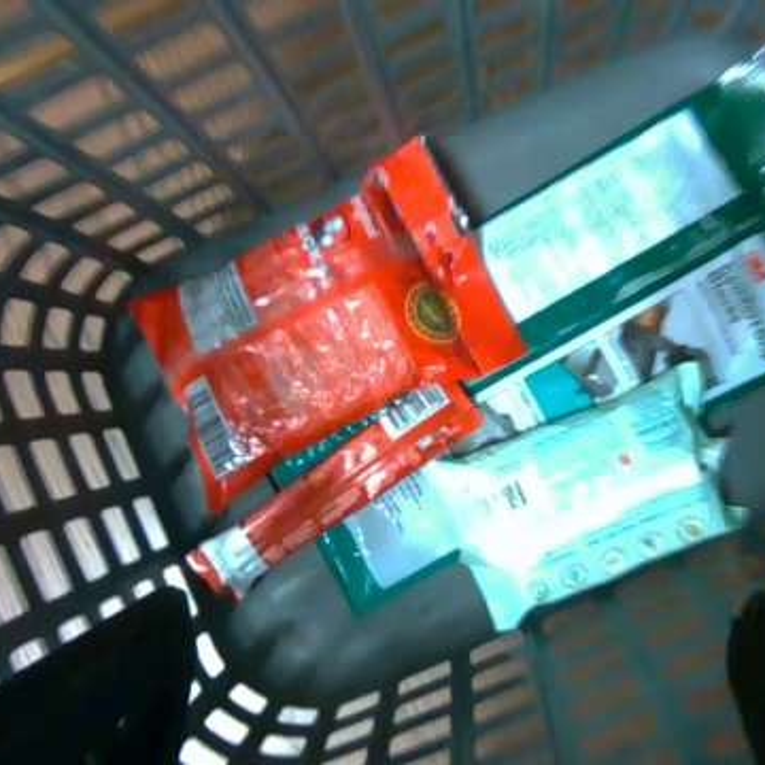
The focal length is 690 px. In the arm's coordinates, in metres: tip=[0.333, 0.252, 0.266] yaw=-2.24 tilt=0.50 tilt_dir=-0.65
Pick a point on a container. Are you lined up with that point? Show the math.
Container: at (43, 149)
Going straight down, the gripper lands at: (460, 475)
Error right in the image ≈ -0.136 m
Error up in the image ≈ 0.114 m
Image right, in the arm's axes = (cos(yaw), sin(yaw)) = (cos(-2.24), sin(-2.24)) = (-0.620, -0.784)
Image up, in the arm's axes = (-sin(yaw), cos(yaw)) = (0.784, -0.620)
Move = error right · image right + error up · image up = -0.136 · (-0.620, -0.784) + 0.114 · (0.784, -0.620) = (0.174, 0.036) m
New position = tip + move = (0.333, 0.252) + (0.174, 0.036) = (0.507, 0.288) m
Distance to move = √(0.174² + 0.036²) = 0.178 m
Lined up (within 0.02 m)? 0.178 ≥ 0.02, so no
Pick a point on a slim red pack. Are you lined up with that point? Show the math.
Slim red pack: at (432, 417)
Going straight down, the gripper lands at: (460, 475)
Error right in the image ≈ -0.013 m
Error up in the image ≈ 0.026 m
Image right, in the arm's axes = (cos(yaw), sin(yaw)) = (cos(-2.24), sin(-2.24)) = (-0.620, -0.784)
Image up, in the arm's axes = (-sin(yaw), cos(yaw)) = (0.784, -0.620)
Move = error right · image right + error up · image up = -0.013 · (-0.620, -0.784) + 0.026 · (0.784, -0.620) = (0.028, -0.006) m
New position = tip + move = (0.333, 0.252) + (0.028, -0.006) = (0.361, 0.246) m
Distance to move = √(0.028² + (-0.006)²) = 0.029 m
Lined up (within 0.02 m)? 0.029 ≥ 0.02, so no
